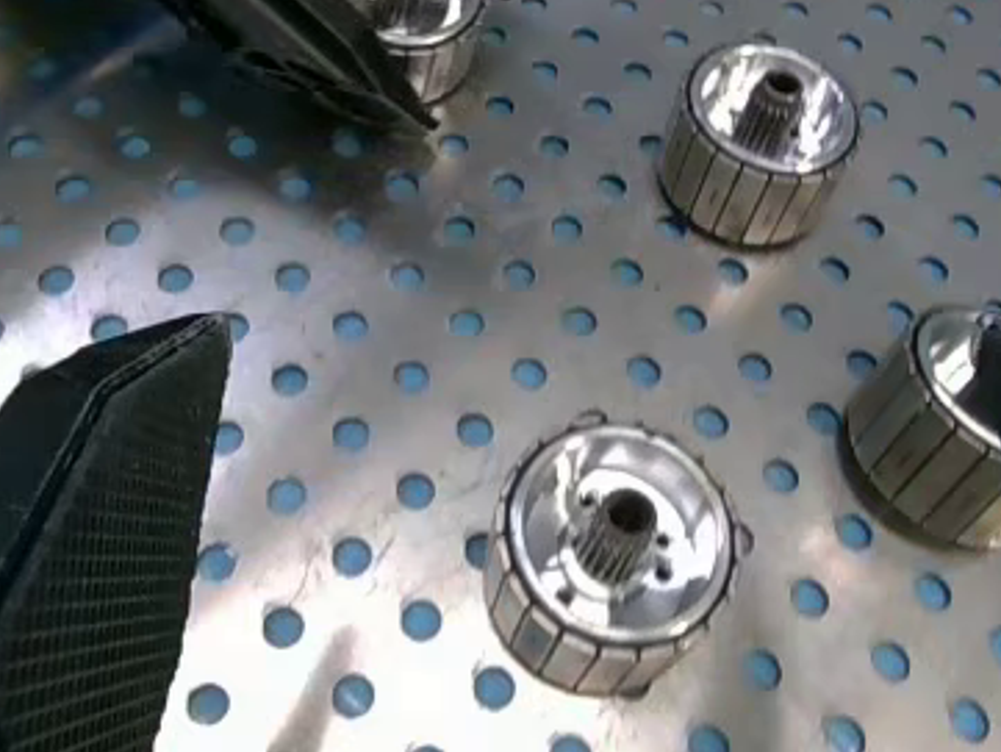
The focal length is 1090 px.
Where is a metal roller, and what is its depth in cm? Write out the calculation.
Position in the image: (761, 134)
Edges: (710, 235), (800, 54)
Size in the image = sqrt((800 - 710)^2 + (235 - 54)^2) = 202 px
Real size ≈ 4.1 cm
Distance from the camera = focal length * real size / size in the image = 1090 * 4.1 / 202 = 22.1 cm
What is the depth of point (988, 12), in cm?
27.5
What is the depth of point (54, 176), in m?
0.217
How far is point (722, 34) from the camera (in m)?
0.260
